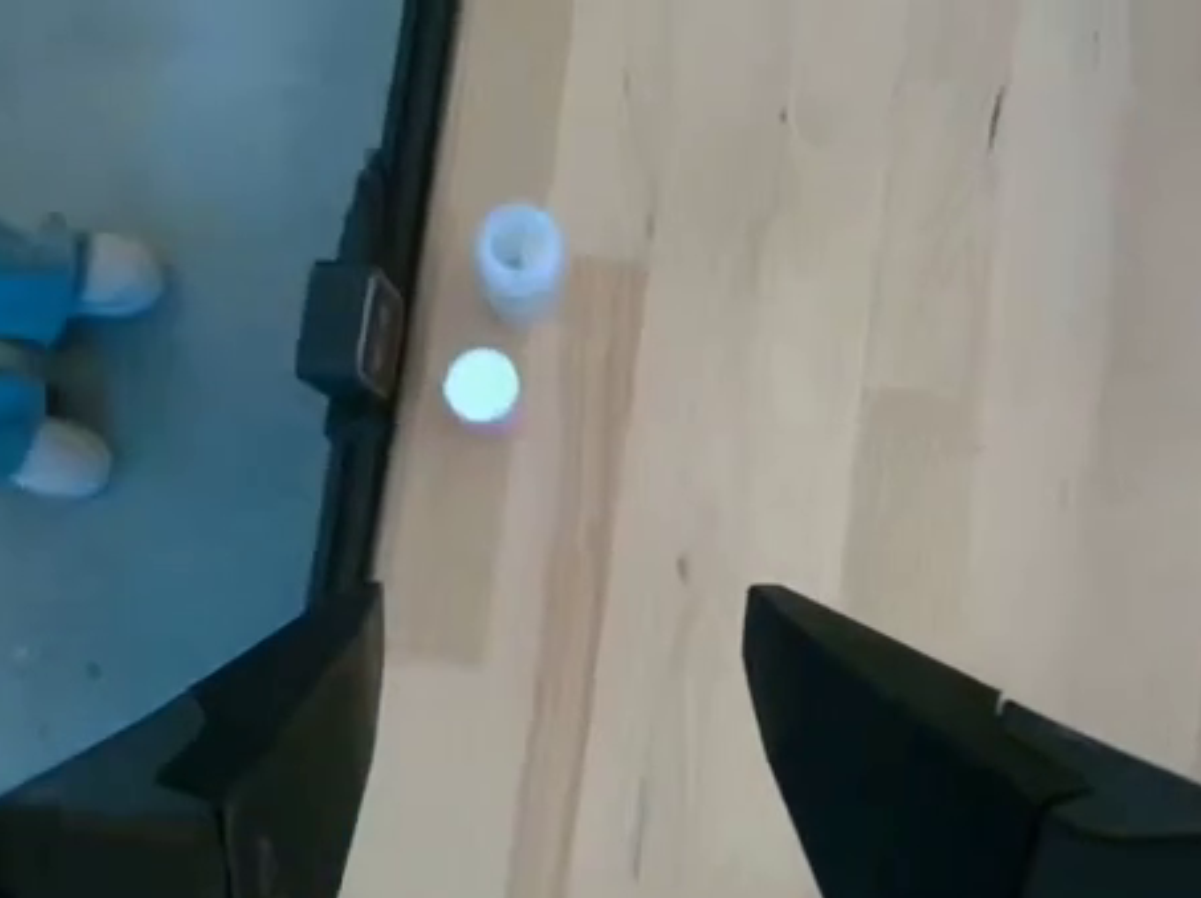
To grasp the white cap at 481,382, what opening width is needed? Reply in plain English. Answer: I'd say 1.0 inches.
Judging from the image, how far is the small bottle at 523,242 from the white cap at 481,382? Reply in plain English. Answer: It's about 2.1 inches.
